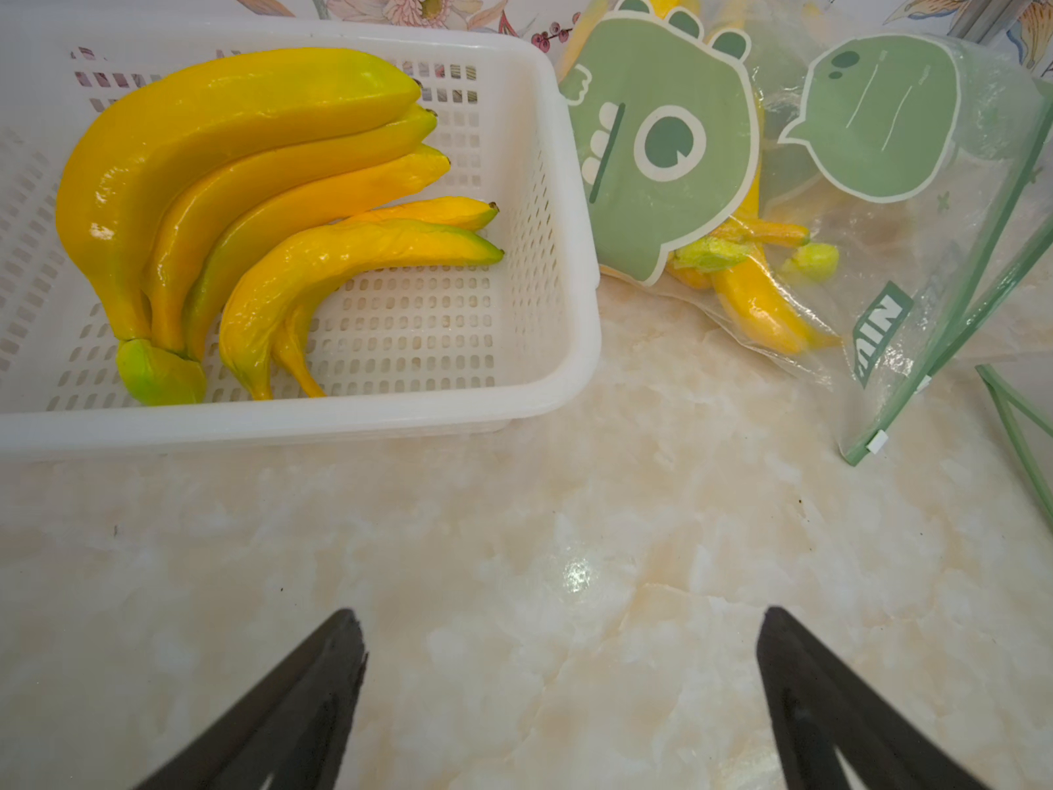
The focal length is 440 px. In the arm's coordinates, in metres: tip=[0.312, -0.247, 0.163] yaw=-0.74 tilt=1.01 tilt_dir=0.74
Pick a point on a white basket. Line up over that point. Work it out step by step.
White basket: at (279, 426)
Where the gripper would land: (524, 651)
Gap right in the picture ≈ -0.098 m
Gap up in the picture ≈ 0.066 m
Picture right, in the arm's axes = (cos(yaw), sin(yaw)) = (cos(-0.74), sin(-0.74)) = (0.738, -0.674)
Picture up, in the arm's axes = (-sin(yaw), cos(yaw)) = (0.674, 0.738)
Move = gap right · picture right + gap up · picture up = -0.098 · (0.738, -0.674) + 0.066 · (0.674, 0.738) = (-0.028, 0.115) m
Target = tip + move = (0.312, -0.247) + (-0.028, 0.115) = (0.284, -0.132) m
Distance to move = √((-0.028)² + 0.115²) = 0.118 m
Lined up already (within 0.02 m)? 0.118 ≥ 0.02, so no
